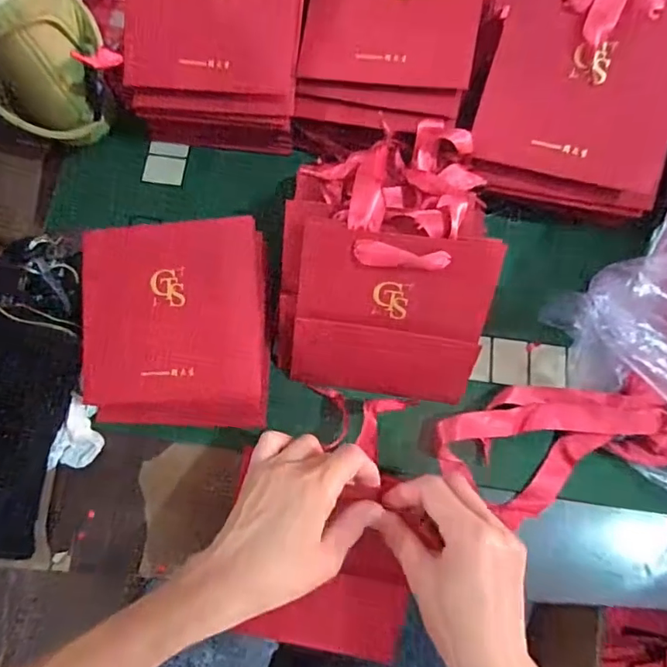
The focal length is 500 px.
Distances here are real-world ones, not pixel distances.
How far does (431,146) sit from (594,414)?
9.49 inches

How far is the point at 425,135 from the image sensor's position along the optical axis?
405mm

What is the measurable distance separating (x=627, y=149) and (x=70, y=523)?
0.524 metres

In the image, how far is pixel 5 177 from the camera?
0.455 m

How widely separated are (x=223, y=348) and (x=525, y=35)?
341 millimetres

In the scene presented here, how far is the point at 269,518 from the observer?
0.303 metres

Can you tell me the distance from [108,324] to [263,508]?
18.7 cm

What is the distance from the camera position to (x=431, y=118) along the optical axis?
42.9 cm

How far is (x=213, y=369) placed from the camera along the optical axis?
380mm

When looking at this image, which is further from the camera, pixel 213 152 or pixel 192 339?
pixel 213 152

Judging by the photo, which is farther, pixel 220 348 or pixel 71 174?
pixel 71 174

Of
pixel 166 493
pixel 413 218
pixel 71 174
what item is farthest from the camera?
pixel 71 174

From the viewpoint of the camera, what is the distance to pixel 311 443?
362mm

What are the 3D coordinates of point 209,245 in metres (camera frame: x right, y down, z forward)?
(-0.098, -0.069, 0.381)

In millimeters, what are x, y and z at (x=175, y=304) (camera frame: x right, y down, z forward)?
(-124, -23, 379)

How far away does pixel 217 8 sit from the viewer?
1.298 feet

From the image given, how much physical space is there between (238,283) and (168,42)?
210mm

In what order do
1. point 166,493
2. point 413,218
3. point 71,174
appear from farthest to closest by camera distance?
point 71,174, point 166,493, point 413,218

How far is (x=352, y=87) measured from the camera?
0.425 metres

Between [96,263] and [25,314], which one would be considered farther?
[25,314]

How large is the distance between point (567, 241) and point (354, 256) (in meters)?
0.213

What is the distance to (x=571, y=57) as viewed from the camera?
1.314 ft

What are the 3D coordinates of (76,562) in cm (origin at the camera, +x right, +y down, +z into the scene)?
(-20.7, 18.2, 38.3)
